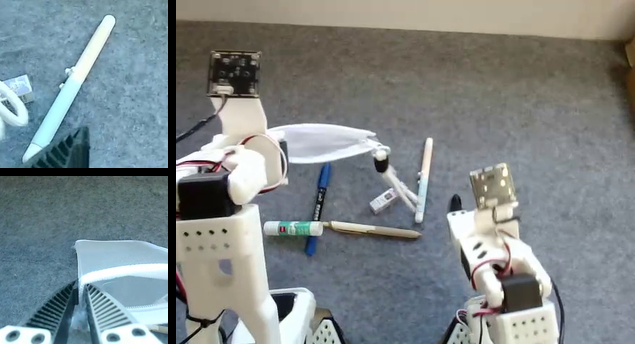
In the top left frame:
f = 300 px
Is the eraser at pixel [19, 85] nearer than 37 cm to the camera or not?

Yes

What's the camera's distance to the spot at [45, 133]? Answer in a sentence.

The scene depth at the spot at [45, 133] is 22 cm.

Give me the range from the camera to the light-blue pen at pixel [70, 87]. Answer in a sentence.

The distance from the camera to the light-blue pen at pixel [70, 87] is 23 cm.

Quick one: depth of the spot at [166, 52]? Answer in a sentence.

From the viewpoint of this photo, the spot at [166, 52] is 26 cm away.

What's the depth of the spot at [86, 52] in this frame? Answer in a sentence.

The spot at [86, 52] appears at a camera distance of 25 cm.

